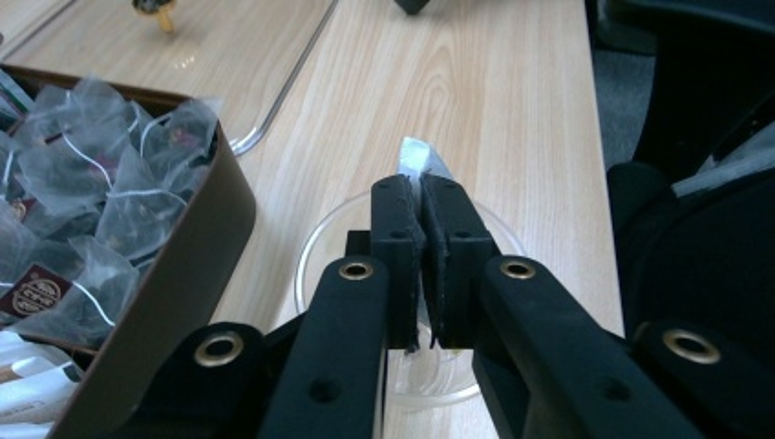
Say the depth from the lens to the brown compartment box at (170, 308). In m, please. 0.171 m, roughly.
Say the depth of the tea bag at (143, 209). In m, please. 0.173 m, roughly.
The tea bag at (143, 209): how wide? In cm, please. Around 3.0 cm across.
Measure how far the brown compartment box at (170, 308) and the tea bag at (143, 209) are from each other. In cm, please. roughly 4.5 cm
